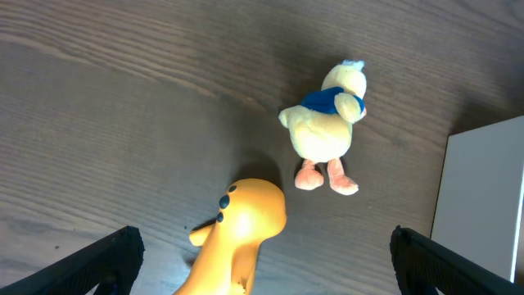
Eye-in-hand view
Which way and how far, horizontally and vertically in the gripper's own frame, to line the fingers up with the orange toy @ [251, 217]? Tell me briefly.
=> You'd move 0.011 metres left and 0.092 metres down.
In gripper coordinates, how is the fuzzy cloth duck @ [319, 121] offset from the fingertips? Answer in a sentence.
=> It's 0.055 metres right, 0.020 metres down and 0.176 metres forward in the gripper's frame.
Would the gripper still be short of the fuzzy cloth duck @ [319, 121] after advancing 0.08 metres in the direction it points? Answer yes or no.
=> Yes
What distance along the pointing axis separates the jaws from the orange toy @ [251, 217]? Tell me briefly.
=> 0.120 metres along the approach axis.
